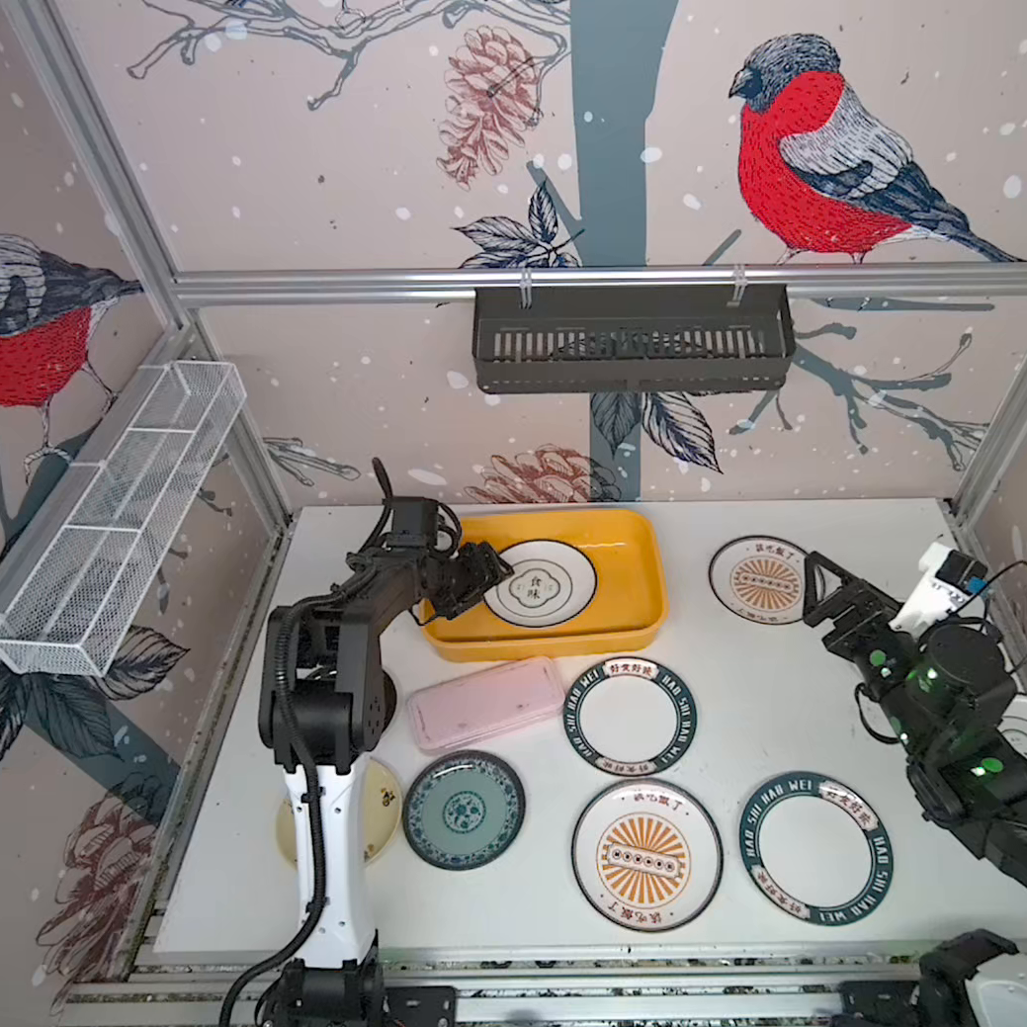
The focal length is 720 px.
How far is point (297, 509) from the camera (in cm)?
124.7
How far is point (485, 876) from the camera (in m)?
0.841
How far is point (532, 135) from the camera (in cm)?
84.2
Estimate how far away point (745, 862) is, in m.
0.840
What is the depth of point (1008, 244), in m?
0.926
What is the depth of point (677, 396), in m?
1.121
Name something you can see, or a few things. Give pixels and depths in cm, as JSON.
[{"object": "large green rim plate", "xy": [814, 845], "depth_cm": 86.1}, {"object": "pink rectangular box", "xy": [511, 696], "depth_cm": 97.9}, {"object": "small green rim plate", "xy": [627, 715], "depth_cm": 97.4}, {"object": "teal patterned plate", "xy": [463, 810], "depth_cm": 89.3}, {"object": "large orange sunburst plate", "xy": [647, 857], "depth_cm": 85.2}, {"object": "white wire mesh shelf", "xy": [69, 620], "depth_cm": 70.3}]
